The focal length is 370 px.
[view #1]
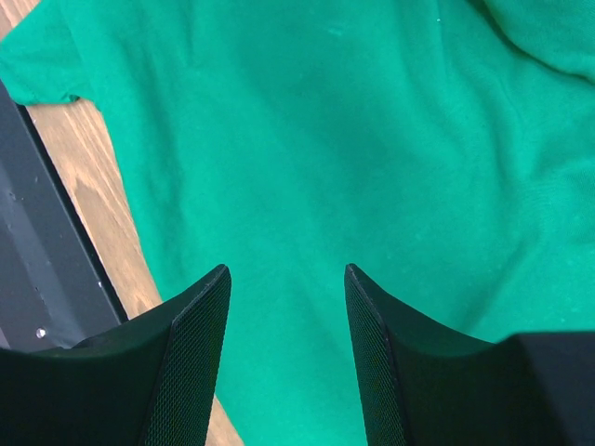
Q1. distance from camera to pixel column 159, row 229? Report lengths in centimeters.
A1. 26.4 cm.

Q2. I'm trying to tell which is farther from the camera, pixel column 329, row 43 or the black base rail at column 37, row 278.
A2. The black base rail at column 37, row 278.

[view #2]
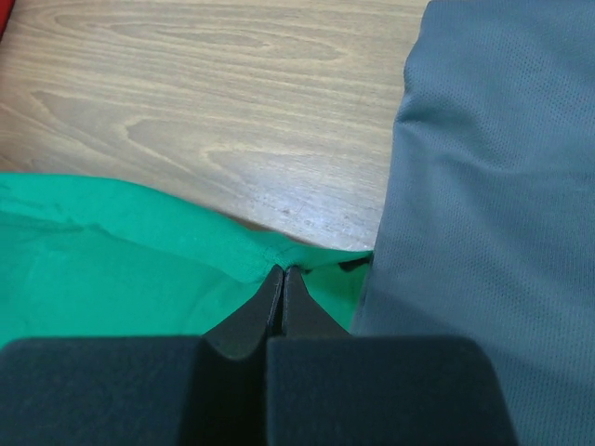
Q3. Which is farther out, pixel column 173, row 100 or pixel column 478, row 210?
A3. Pixel column 173, row 100.

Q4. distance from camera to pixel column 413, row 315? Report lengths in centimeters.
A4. 16.4 cm.

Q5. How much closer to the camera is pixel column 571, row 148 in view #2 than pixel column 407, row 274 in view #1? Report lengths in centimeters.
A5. 7.0 cm.

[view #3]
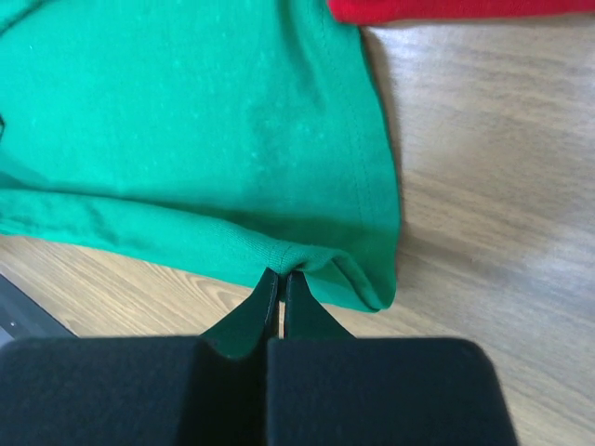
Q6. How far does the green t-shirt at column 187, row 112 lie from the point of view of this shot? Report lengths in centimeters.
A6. 20.9 cm.

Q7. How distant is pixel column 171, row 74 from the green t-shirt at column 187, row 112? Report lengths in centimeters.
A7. 2.2 cm.

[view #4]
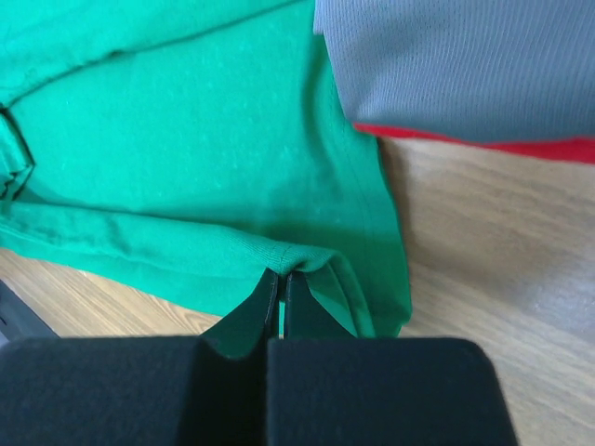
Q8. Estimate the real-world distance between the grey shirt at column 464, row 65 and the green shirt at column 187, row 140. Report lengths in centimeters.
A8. 17.4 cm.

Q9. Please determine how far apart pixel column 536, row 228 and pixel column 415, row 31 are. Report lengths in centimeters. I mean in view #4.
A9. 9.0 cm.

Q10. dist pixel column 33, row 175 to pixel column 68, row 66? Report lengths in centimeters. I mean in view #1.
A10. 9.5 cm.

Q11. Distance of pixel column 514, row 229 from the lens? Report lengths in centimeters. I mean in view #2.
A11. 15.3 cm.

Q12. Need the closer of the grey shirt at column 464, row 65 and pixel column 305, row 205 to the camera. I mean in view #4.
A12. The grey shirt at column 464, row 65.

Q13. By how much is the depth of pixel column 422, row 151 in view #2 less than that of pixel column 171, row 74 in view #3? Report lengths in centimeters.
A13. 3.1 cm.

